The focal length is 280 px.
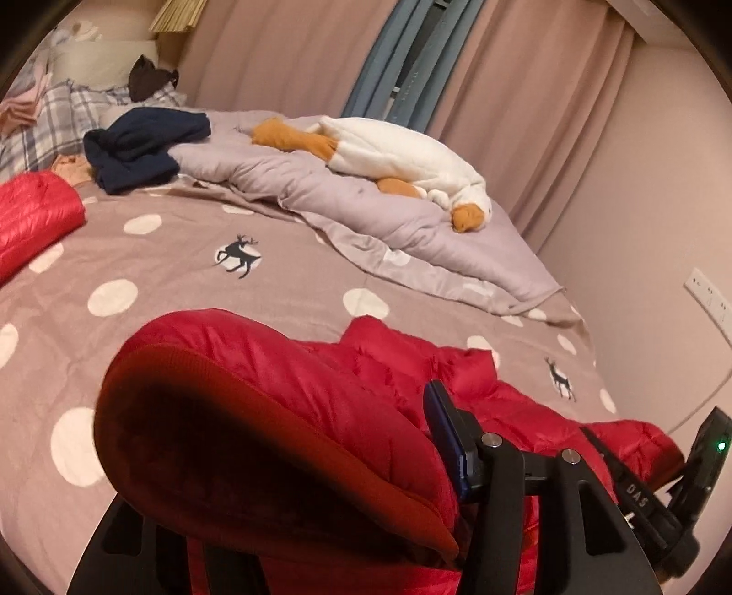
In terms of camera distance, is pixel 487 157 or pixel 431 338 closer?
pixel 431 338

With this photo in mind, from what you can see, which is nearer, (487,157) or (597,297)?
(597,297)

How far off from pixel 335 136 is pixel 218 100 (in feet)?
3.24

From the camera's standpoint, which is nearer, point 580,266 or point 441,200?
point 441,200

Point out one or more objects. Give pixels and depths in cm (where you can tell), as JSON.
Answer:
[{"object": "red puffer jacket", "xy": [374, 389]}, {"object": "polka-dot bedspread", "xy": [183, 283], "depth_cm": 29.9}]

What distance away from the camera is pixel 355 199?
51.3cm

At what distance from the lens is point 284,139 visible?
648 mm

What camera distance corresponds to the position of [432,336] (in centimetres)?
40.4

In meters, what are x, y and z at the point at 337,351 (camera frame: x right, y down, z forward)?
(-0.026, 0.035, 0.269)

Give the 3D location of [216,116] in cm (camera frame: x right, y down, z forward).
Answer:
(-60.1, -80.1, 81.6)

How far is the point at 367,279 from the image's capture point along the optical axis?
0.46m

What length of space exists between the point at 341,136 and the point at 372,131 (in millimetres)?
84

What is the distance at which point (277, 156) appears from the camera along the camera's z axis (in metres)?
0.53

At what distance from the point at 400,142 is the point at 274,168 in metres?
0.35

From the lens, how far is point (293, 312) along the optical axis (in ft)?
1.11

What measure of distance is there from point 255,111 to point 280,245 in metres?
1.01

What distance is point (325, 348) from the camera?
268 mm

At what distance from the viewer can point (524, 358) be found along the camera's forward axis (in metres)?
0.46
